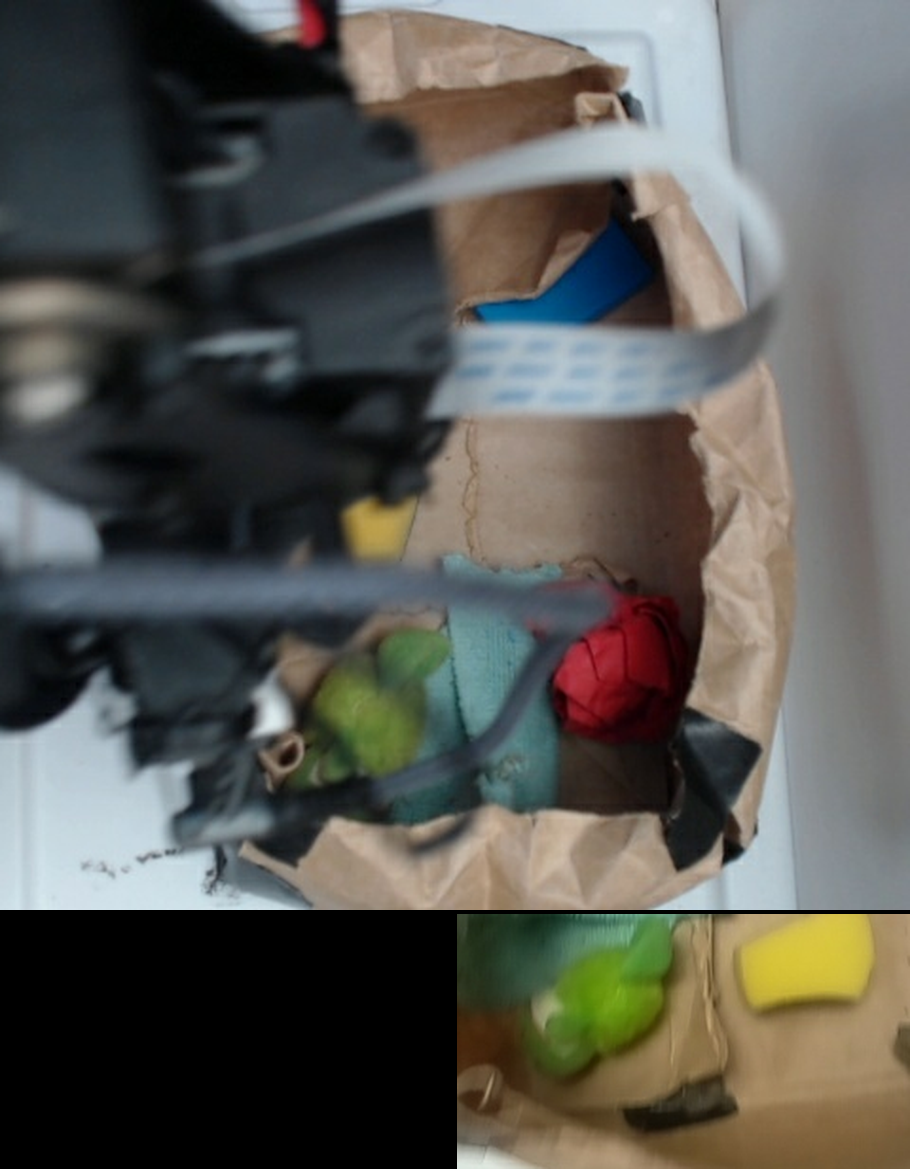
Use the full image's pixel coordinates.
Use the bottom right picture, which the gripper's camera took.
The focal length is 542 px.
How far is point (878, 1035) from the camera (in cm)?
24.6
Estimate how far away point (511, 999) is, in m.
0.240
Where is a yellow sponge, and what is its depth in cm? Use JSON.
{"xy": [807, 952], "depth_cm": 21.5}
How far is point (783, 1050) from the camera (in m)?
0.248
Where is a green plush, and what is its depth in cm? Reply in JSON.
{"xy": [601, 1004], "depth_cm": 21.0}
